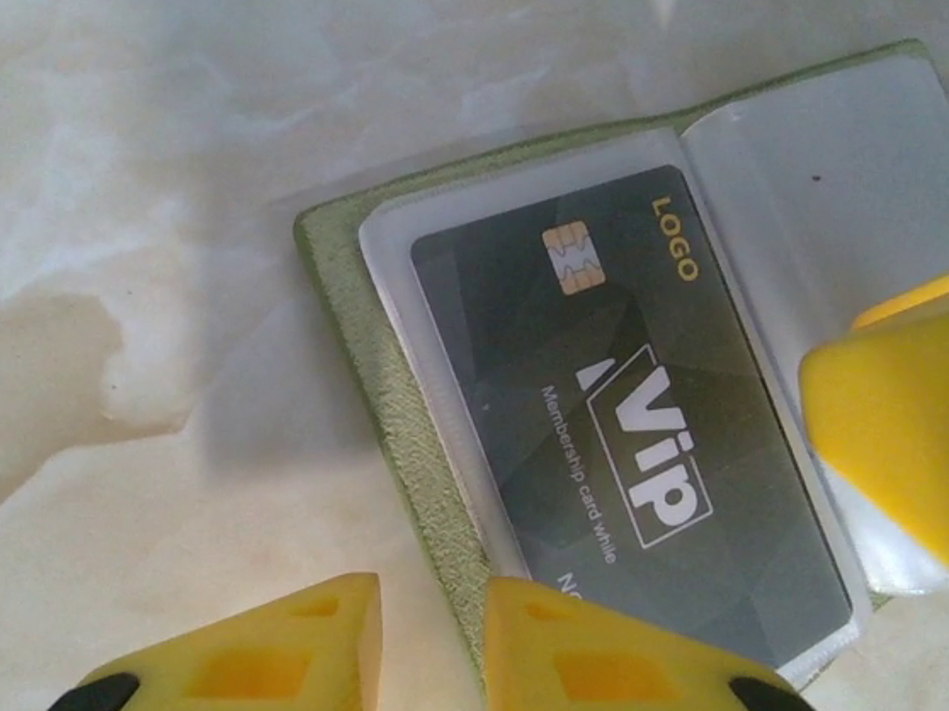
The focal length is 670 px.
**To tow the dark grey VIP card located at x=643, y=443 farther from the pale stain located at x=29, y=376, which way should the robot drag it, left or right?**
right

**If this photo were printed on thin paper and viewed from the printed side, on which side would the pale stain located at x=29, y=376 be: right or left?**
left

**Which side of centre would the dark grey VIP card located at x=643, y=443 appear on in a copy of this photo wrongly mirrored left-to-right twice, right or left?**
right

